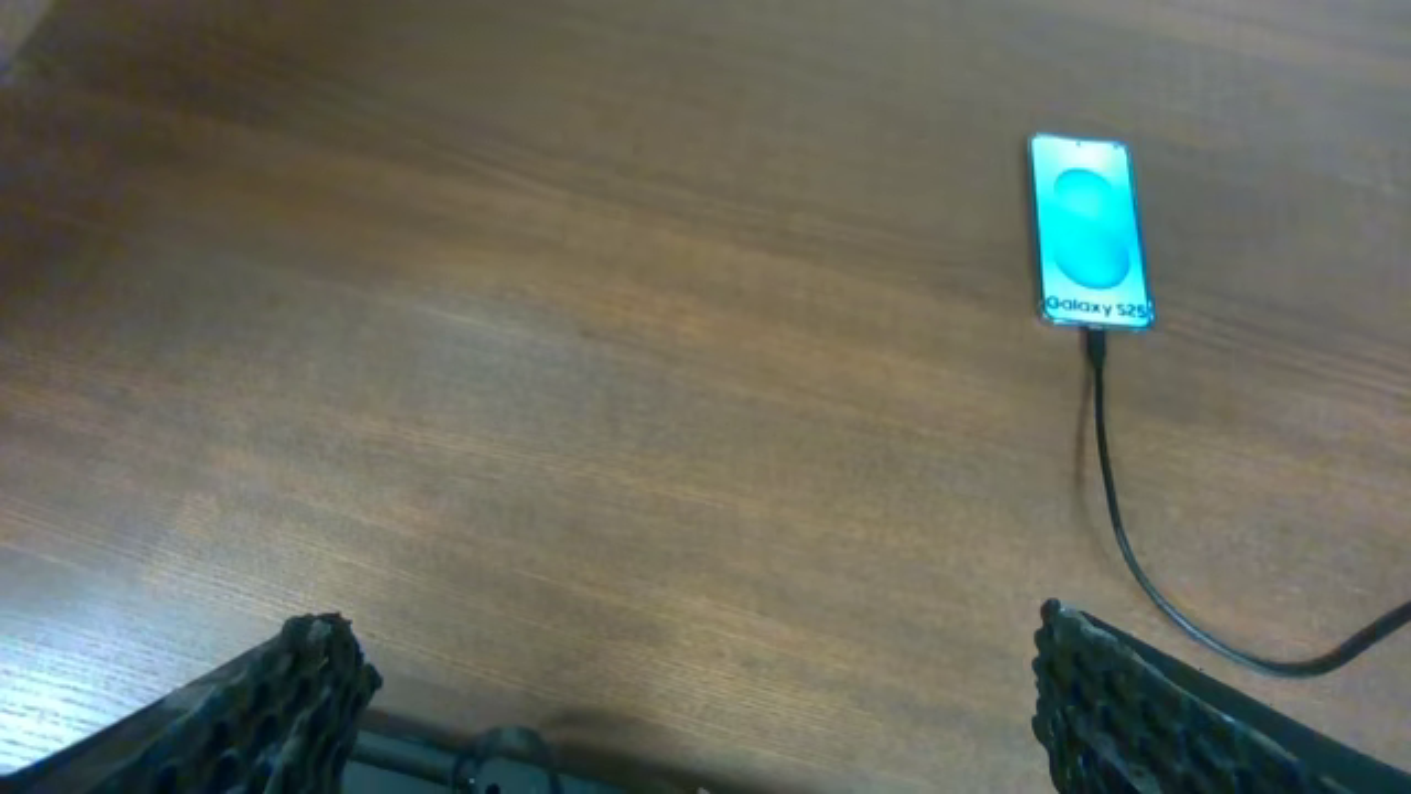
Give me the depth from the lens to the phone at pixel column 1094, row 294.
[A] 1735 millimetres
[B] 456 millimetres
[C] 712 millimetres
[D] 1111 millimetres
B
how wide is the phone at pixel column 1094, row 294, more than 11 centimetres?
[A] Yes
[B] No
B
